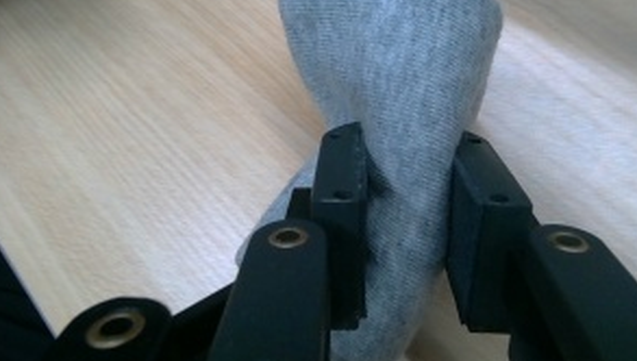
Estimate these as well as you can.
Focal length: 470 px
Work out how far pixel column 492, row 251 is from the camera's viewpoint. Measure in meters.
Close to 0.071 m.
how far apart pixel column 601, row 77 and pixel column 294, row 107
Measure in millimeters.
About 86 mm.
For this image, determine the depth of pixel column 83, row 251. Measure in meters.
Somewhere near 0.153 m.
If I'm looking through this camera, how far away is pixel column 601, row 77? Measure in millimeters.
116 mm, roughly.
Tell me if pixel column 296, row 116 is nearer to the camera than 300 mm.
Yes.
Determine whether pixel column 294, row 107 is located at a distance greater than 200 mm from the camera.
No.
